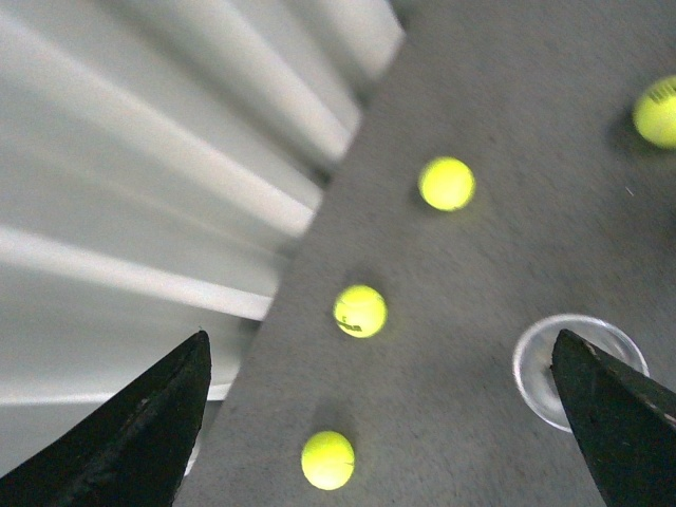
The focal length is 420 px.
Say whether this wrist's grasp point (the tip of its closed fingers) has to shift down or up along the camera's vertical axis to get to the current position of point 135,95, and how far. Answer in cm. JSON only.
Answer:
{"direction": "up", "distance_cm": 19.0}

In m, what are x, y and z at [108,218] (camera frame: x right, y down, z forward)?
(-0.255, -0.046, 0.466)

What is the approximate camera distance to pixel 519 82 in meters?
0.593

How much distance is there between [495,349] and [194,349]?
0.482 meters

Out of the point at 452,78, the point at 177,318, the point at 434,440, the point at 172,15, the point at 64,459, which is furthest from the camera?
the point at 452,78

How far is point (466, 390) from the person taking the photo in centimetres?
51.2

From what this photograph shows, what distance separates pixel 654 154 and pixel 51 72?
63.5 cm

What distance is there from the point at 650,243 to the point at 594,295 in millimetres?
81

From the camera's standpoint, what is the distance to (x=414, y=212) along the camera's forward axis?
2.051 feet

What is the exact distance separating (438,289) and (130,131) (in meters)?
0.419

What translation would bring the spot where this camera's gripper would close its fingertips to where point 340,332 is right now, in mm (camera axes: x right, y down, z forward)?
(-4, 86, 526)

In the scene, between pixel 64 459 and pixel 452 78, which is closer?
pixel 64 459

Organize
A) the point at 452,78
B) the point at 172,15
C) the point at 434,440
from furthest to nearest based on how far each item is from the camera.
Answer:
the point at 452,78 > the point at 434,440 > the point at 172,15

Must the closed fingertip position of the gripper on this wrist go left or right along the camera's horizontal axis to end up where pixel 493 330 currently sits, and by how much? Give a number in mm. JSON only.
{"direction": "right", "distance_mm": 184}

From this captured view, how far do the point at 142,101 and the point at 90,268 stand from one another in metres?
0.187

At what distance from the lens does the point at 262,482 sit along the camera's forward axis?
24.25 inches

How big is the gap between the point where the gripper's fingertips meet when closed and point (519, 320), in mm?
458

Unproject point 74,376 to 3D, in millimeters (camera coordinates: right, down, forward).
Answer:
(-308, 137, 489)

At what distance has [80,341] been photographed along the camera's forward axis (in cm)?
49.1

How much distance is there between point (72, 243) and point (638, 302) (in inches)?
23.58

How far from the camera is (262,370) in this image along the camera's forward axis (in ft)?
2.229

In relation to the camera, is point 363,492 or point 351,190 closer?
point 363,492

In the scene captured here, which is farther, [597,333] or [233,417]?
[233,417]

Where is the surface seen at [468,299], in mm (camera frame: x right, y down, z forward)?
(170, 51, 545)

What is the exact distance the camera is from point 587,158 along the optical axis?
518 mm

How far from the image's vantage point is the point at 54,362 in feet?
1.540

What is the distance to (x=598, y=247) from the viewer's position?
19.07 inches
